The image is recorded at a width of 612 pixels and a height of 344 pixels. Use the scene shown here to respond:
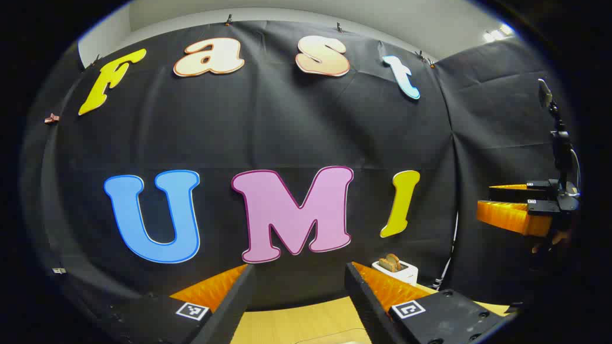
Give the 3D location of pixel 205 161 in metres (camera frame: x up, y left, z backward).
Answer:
(0.035, 0.257, -0.435)

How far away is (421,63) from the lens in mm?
559

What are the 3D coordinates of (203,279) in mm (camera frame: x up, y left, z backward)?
(-378, 319, -432)

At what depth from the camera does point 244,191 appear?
460mm

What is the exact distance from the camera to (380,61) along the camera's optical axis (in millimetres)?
561

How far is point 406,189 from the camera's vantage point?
57.3 centimetres

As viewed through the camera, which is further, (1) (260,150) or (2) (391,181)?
(2) (391,181)

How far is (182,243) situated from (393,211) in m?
0.676

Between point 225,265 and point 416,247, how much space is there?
0.707 metres

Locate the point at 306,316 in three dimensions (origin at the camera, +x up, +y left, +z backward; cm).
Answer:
(-65.1, -1.0, -53.6)

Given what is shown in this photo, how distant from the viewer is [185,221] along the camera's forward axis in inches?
16.28

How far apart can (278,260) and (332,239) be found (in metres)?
0.183

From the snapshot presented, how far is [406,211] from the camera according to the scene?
591mm

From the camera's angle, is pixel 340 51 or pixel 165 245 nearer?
pixel 165 245

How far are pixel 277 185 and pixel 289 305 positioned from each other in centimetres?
57.0

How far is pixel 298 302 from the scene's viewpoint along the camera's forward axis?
0.577 metres

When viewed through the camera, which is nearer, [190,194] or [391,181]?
[190,194]

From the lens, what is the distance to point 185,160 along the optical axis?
0.418m

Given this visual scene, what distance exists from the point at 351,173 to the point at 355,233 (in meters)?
0.229

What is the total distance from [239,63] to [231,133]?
282mm

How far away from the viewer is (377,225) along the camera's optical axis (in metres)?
0.591
